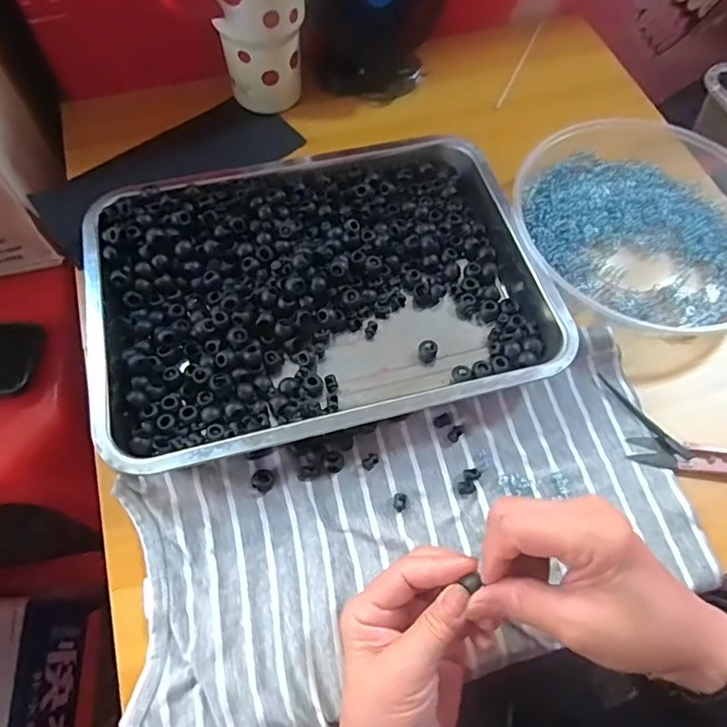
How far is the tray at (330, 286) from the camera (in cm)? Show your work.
Edges: (87, 402), (560, 295)
Real size ≈ 38.5 cm
Size in pixels = √((560 − 87)² + (402 − 295)²) = 485 px
Focal length ≈ 550 px
Distance = focal length × real size ÷ size in pixels = 550 × 38.5 ÷ 485 = 43.7 cm
